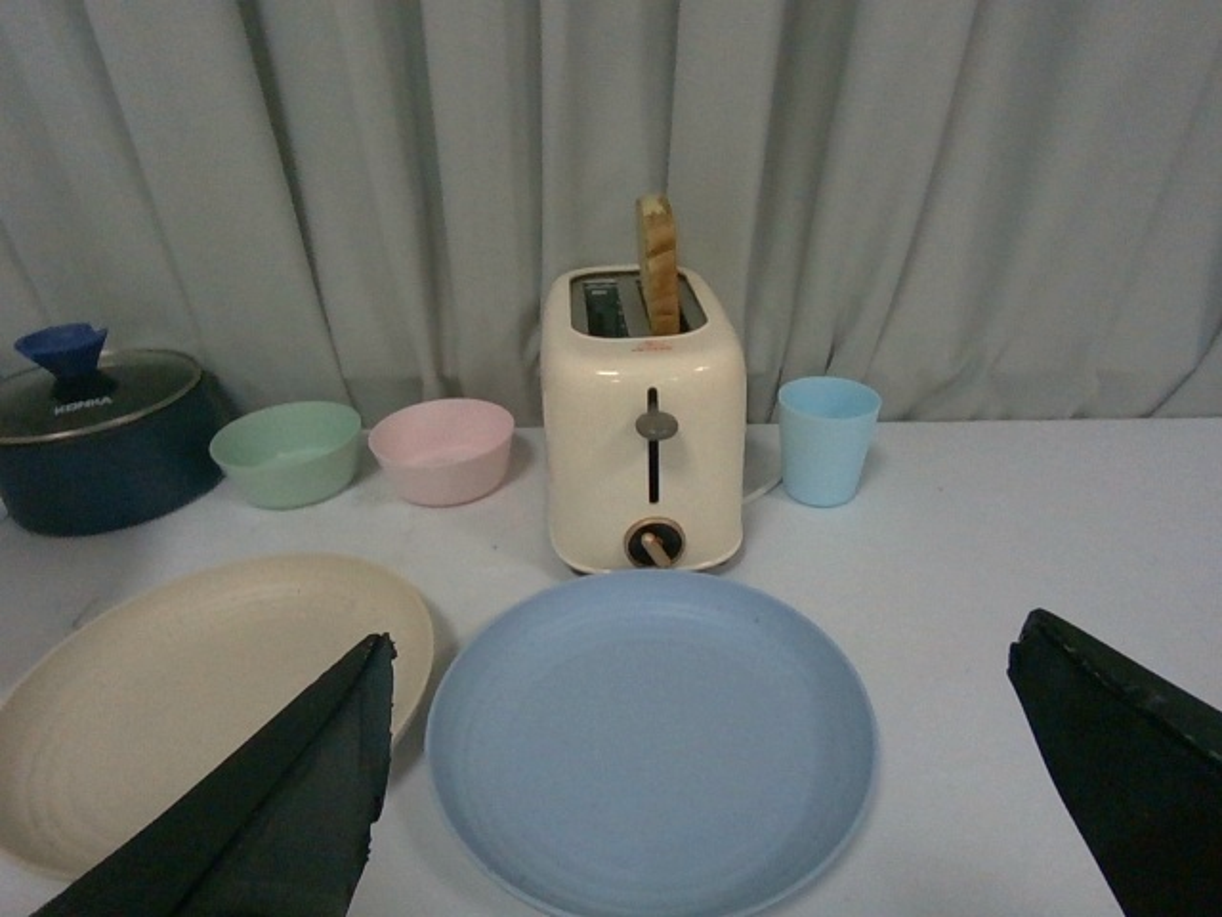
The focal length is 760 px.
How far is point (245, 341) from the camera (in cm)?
66.0
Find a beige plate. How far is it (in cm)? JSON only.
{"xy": [155, 692], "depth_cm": 43.6}
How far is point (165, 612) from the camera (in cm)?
47.9
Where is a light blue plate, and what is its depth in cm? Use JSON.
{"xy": [652, 736], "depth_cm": 40.4}
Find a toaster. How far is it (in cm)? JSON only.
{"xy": [642, 409], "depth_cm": 44.9}
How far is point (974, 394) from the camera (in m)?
0.704
